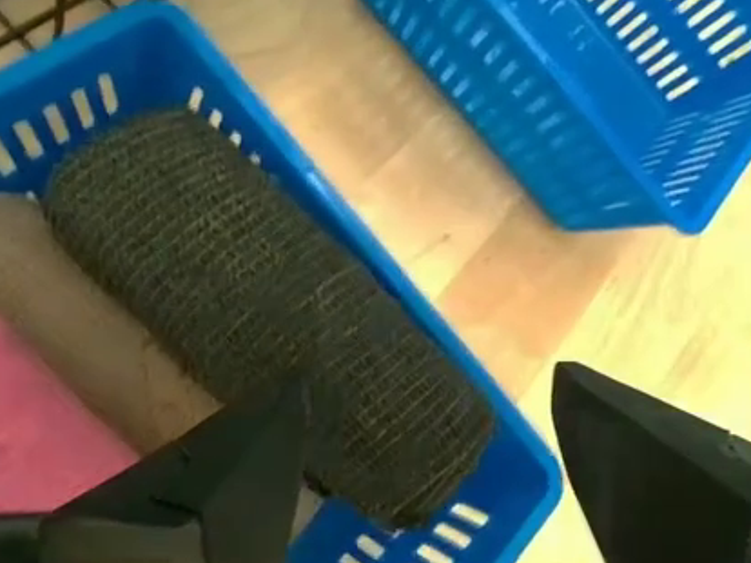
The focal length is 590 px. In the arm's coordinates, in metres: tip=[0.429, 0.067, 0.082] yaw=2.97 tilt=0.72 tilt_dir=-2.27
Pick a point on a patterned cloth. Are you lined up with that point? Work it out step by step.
Patterned cloth: pixel (269, 311)
Where the gripper would land if lowered vertically: (388, 390)
Offset right in the picture ~ -0.026 m
Offset up in the picture ~ 0.016 m
Picture right, in the arm's axes = (cos(yaw), sin(yaw)) = (cos(2.97), sin(2.97)) = (-0.985, 0.171)
Picture up, in the arm's axes = (-sin(yaw), cos(yaw)) = (-0.171, -0.985)
Move = offset right * picture right + offset up * picture up = -0.026 * (-0.985, 0.171) + 0.016 * (-0.171, -0.985) = (0.023, -0.020) m
Target = tip + move = (0.429, 0.067) + (0.023, -0.020) = (0.452, 0.047) m
Distance to move = sqrt(0.023**2 + (-0.020)**2) = 0.030 m
Lined up (within 0.02 m)? 0.030 >= 0.02, so no
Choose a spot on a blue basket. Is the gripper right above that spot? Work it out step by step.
Blue basket: pixel (615, 57)
Where the gripper would land if lowered vertically: (388, 390)
Offset right in the picture ~ 0.130 m
Offset up in the picture ~ 0.149 m
Picture right, in the arm's axes = (cos(yaw), sin(yaw)) = (cos(2.97), sin(2.97)) = (-0.985, 0.171)
Picture up, in the arm's axes = (-sin(yaw), cos(yaw)) = (-0.171, -0.985)
Move = offset right * picture right + offset up * picture up = 0.130 * (-0.985, 0.171) + 0.149 * (-0.171, -0.985) = (-0.154, -0.125) m
Target = tip + move = (0.429, 0.067) + (-0.154, -0.125) = (0.275, -0.058) m
Distance to move = sqrt((-0.154)**2 + (-0.125)**2) = 0.198 m
Lined up (within 0.02 m)? 0.198 >= 0.02, so no
